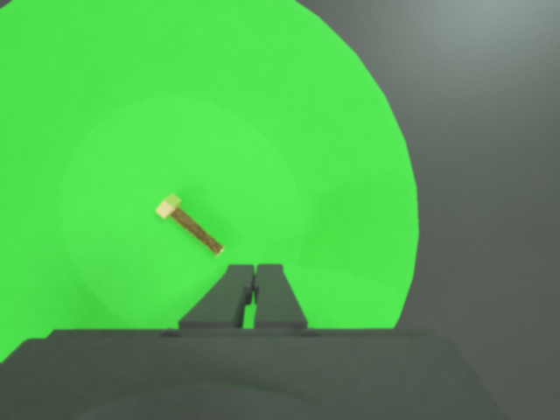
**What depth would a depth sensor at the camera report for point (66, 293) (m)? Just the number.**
0.145

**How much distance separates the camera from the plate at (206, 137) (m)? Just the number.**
0.130

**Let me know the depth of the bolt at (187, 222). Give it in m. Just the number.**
0.131

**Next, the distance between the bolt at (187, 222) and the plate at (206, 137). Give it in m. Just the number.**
0.034

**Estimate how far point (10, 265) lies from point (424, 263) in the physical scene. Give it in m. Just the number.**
0.171

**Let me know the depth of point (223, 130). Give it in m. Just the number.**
0.129

